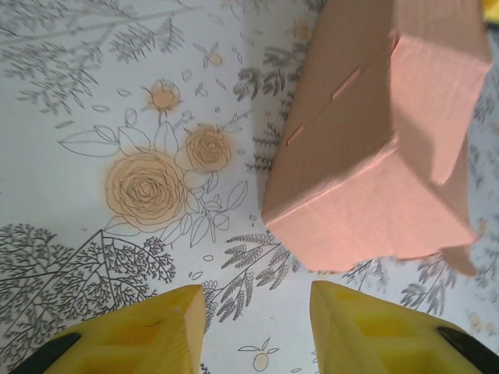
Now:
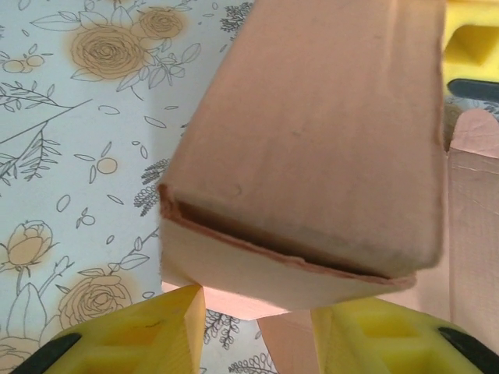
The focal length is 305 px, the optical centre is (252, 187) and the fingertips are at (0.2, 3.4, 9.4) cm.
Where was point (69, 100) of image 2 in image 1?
[188, 2]
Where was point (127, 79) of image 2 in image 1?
[228, 0]
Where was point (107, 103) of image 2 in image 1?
[215, 13]
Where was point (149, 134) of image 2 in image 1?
[243, 46]
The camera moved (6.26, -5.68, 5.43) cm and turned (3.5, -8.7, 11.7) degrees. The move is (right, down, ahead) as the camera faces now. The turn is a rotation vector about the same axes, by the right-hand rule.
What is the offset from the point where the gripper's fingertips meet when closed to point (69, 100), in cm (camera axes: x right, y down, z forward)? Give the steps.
In image 1: (188, 2)
Lens distortion: small
Corrected for the turn = (188, 2) rotated by (-3.5, 8.7, -11.7) degrees = (204, 42)
Parallax in x = 204 − 69 = 135 px
Pixels from centre = 204 − 252 = -48 px
Depth = (focal length × move right − pixels from centre × move ahead) ÷ parallax = (305 × 6.26 − (-48) × 5.43) ÷ 135 = (1909.3 − (-260.64)) ÷ 135 = 2169.94 ÷ 135 = 16.1 cm
Right of the camera ≈ -9.8 cm
Down from the camera ≈ -4.7 cm
From the fingertips = (right, down, depth) − fingertips = (-9.8, -4.7, 16.1) − (0.2, 3.4, 9.4) = (-10.0, -8.1, 6.7) cm
Would closing now pinch that exact spot? no
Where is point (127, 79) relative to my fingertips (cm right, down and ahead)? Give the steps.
In image 1: (228, 0)
Lens distortion: small
Corrected for the turn = (228, 0) rotated by (-3.5, 8.7, -11.7) degrees = (240, 30)
Parallax in x = 240 − 127 = 113 px
Pixels from centre = 240 − 252 = -12 px
Depth = (focal length × move right − pixels from centre × move ahead) ÷ parallax = (305 × 6.26 − (-12) × 5.43) ÷ 113 = (1909.3 − (-65.16)) ÷ 113 = 1974.46 ÷ 113 = 17.5 cm
Right of the camera = (x − centre x) × depth ÷ focal length = (127 − 252) × 17.5 ÷ 305 = -7.2 cm
Down from the camera = (y − centre y) × depth ÷ focal length = (79 − 187) × 17.5 ÷ 305 = -6.2 cm
From the fingertips = (right, down, depth) − fingertips = (-7.2, -6.2, 17.5) − (0.2, 3.4, 9.4) = (-7.4, -9.6, 8.1) cm
Would closing now pinch that exact spot? no
